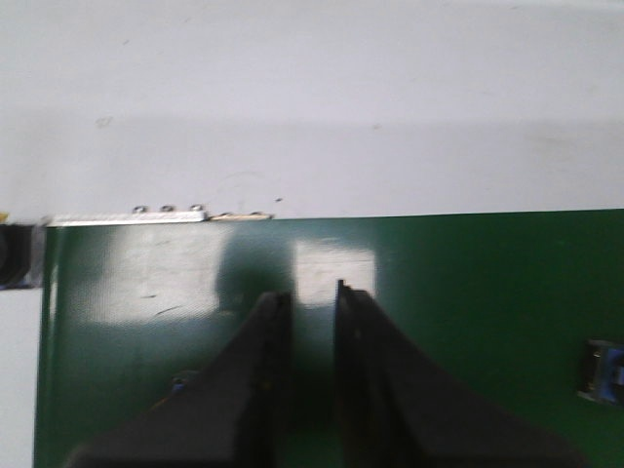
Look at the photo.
Input: distance camera the spot at <486, 364>
1) 0.405 metres 2) 0.242 metres 3) 0.677 metres
Output: 2
Input: i need the depth for the spot at <450, 173>
1) 0.326 metres 2) 0.537 metres
Output: 1
Input: For the log: distance between the spot at <486, 364> and the spot at <272, 60>?
1) 0.229 metres 2) 0.437 metres
Output: 1
Input: What is the distance between the camera and the spot at <2, 370>?
1) 0.284 metres 2) 0.485 metres
Output: 1
